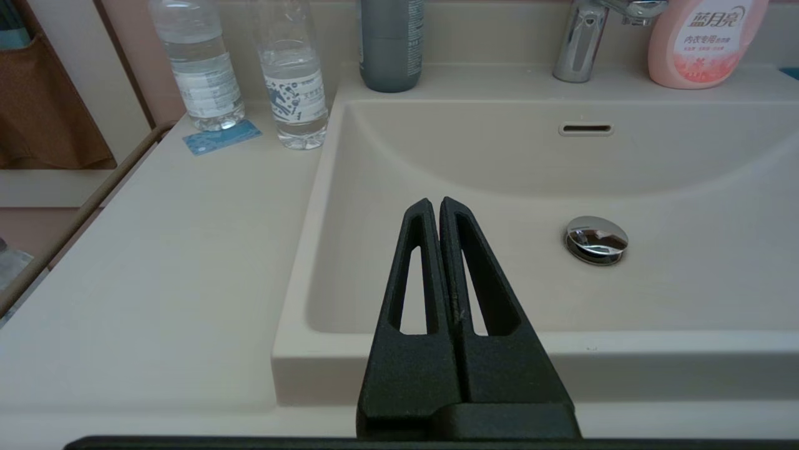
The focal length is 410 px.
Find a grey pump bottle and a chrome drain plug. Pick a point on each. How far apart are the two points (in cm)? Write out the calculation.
Grey pump bottle: at (401, 54), depth ≈ 44.6 cm
Chrome drain plug: at (595, 238), depth ≈ 44.9 cm
Difference in the image plane ≈ 29.7 cm
Depth difference = 44.9 − 44.6 = 0.3 cm
Total distance = √(difference in the image plane² + depth difference²) = √(29.7² + 0.3²) = 29.7 cm
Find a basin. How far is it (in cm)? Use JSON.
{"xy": [495, 132], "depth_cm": 47.8}
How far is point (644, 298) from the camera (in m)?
0.400
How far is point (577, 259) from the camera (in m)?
0.441
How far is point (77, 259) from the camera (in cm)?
33.9
